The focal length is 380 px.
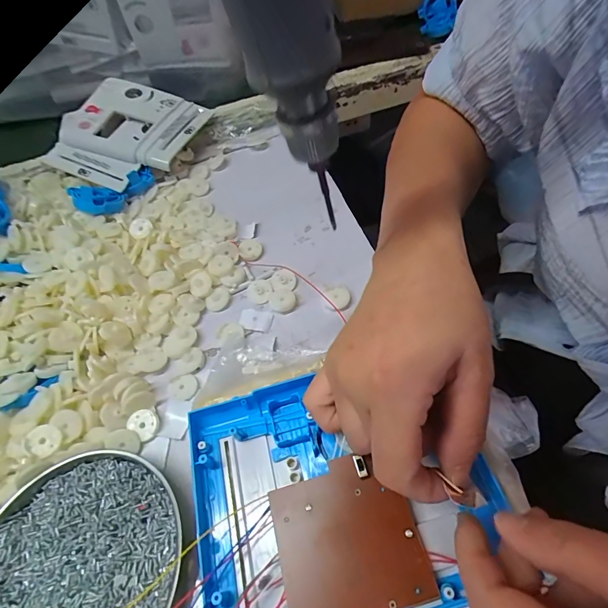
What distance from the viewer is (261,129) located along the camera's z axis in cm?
48.9

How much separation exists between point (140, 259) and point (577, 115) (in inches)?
13.97

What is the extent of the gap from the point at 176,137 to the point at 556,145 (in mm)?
396

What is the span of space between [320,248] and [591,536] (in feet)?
0.933

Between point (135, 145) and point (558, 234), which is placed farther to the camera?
point (135, 145)

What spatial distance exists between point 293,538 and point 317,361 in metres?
0.103

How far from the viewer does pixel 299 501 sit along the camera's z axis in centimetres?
21.4

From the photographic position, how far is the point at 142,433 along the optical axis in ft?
0.929

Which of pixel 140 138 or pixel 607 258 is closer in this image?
pixel 607 258

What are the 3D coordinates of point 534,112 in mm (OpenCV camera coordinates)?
(148, -123, 244)

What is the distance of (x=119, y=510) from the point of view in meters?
0.248

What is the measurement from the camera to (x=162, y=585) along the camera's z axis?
22.3 cm

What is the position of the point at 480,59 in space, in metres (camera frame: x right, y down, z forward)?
(0.118, -0.163, 0.254)

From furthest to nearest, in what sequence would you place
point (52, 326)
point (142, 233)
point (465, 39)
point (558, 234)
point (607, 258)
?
point (142, 233) > point (52, 326) > point (465, 39) > point (558, 234) > point (607, 258)

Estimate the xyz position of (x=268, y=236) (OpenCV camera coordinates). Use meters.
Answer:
(-0.036, -0.069, 0.390)

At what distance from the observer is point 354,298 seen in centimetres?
32.8

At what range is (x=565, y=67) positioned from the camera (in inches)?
8.20

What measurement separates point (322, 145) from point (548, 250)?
0.169 m

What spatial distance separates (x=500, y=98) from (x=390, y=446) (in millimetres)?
243

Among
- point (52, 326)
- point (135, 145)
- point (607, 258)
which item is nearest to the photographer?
point (607, 258)

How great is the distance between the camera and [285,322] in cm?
32.8

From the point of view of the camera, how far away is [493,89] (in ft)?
0.846
